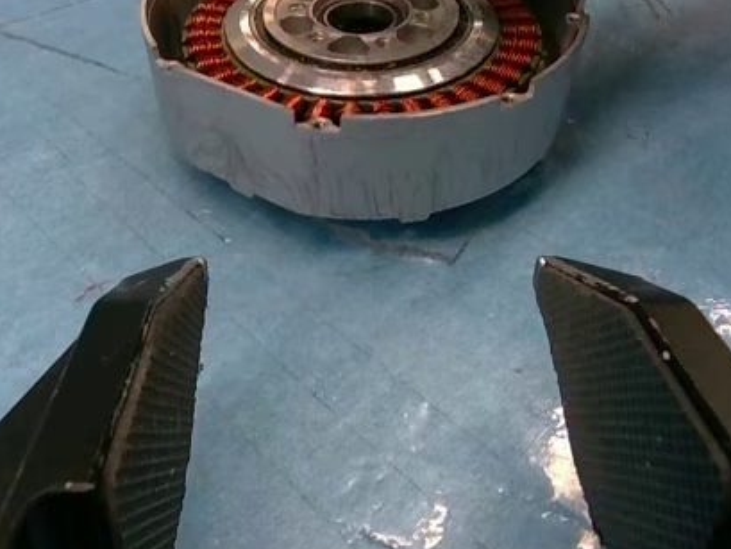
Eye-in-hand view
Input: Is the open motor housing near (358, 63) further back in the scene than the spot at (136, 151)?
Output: No.
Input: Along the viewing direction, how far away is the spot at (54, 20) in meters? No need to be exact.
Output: 0.20 metres.
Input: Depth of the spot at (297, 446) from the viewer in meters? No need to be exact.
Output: 0.12 metres.
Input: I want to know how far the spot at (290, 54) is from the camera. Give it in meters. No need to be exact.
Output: 0.14 metres.
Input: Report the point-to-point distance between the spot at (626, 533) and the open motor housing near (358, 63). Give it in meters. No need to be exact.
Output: 0.09 metres.
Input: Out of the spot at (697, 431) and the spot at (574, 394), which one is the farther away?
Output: The spot at (574, 394).
